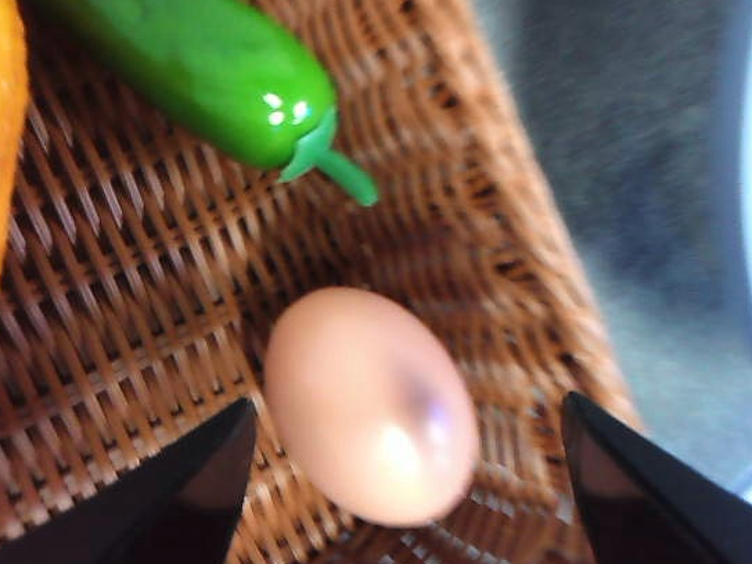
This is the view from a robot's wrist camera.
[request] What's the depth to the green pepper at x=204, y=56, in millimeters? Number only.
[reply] 134
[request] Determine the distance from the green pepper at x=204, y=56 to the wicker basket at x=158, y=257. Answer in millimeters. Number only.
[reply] 54
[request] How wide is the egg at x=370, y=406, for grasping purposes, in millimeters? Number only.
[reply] 61
